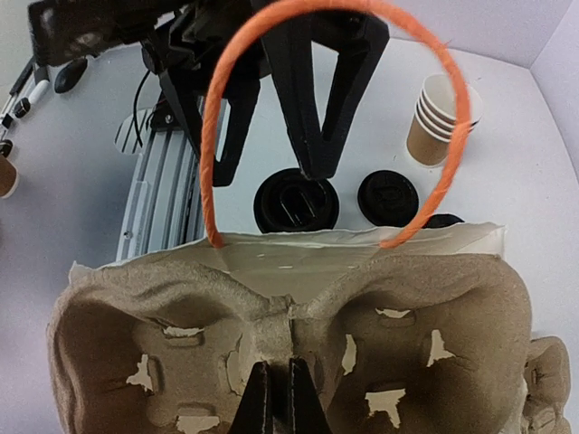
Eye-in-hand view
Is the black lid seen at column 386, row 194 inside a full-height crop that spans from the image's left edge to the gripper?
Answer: no
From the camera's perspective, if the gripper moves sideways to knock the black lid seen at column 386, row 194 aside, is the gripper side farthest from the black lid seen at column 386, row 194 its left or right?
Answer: left
